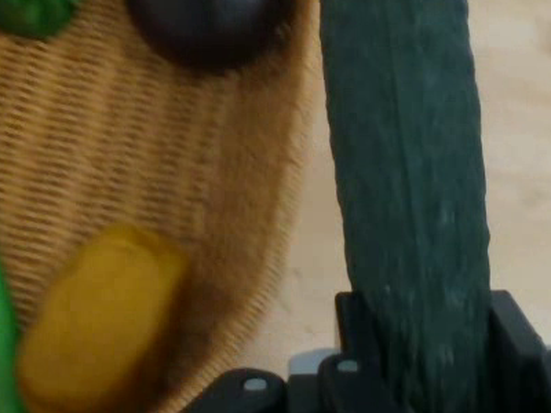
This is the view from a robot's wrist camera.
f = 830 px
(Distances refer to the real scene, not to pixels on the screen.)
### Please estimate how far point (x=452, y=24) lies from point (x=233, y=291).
207 mm

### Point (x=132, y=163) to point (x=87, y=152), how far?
24 mm

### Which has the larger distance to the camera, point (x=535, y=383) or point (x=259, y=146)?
Point (x=259, y=146)

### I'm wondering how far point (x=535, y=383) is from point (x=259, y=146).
262 mm

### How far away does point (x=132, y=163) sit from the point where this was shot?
422 mm

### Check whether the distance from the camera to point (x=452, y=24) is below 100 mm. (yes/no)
No

